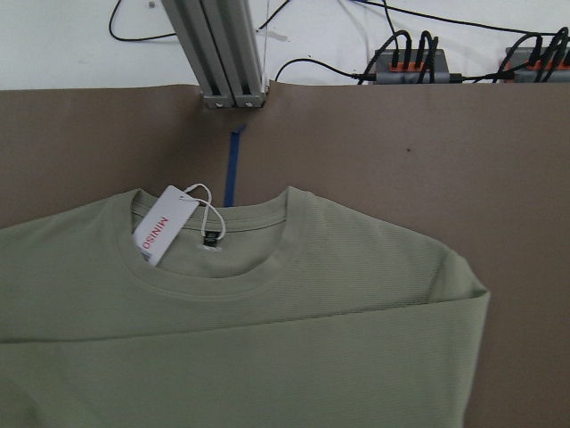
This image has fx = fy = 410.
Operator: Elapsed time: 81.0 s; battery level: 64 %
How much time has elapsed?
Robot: The elapsed time is 81.0 s.
Operator: what is distance of point (x=547, y=108) to the camera
In inches, please. A rough figure will do. Don't use digits.
Robot: Seventeen inches.
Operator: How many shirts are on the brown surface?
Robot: There is one shirt on the brown surface.
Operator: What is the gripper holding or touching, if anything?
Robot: No gripper can be seen in the photo, and nothing is seen being held.
Operator: Could you work out the distance between the tag at (x=161, y=227) and the aluminium post at (x=223, y=53), in inches? A rough figure will do. Don't use digits.
Robot: Seven inches.
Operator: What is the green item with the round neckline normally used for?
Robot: Wearing on the upper body.
